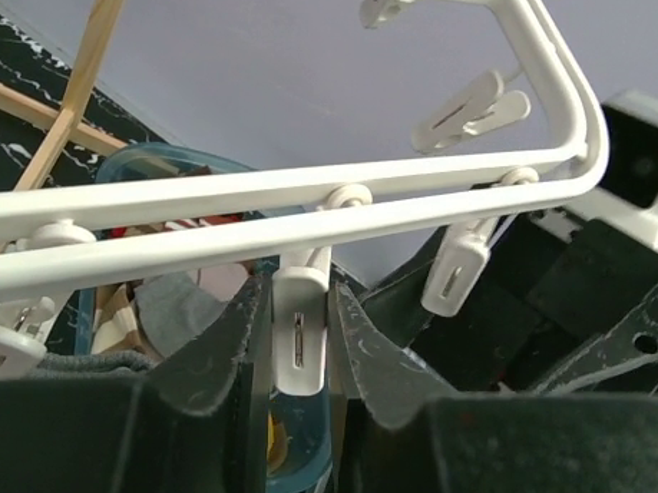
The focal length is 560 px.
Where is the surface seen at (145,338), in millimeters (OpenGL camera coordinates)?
(-166, -83, -502)

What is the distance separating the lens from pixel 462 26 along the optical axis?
1.933 feet

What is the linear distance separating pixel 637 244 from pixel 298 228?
0.181m

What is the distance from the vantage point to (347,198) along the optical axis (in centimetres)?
13.7

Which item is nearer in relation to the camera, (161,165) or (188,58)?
(161,165)

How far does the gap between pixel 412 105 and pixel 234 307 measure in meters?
0.585

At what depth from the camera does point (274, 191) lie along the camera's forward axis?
12.7 centimetres

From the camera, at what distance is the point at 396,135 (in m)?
0.694

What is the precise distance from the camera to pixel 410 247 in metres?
0.800

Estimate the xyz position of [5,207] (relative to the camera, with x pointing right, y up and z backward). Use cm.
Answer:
(-5.8, 0.7, -9.7)

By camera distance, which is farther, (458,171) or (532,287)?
(532,287)

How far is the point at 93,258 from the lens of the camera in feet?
0.329

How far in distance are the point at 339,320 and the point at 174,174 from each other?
1.791 feet

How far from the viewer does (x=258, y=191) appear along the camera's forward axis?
12.4 cm

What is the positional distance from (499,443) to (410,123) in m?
0.669

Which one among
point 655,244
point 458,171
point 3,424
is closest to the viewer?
point 3,424

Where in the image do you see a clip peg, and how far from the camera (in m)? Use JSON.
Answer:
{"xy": [297, 350], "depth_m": 0.144}

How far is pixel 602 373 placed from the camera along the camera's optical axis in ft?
0.671
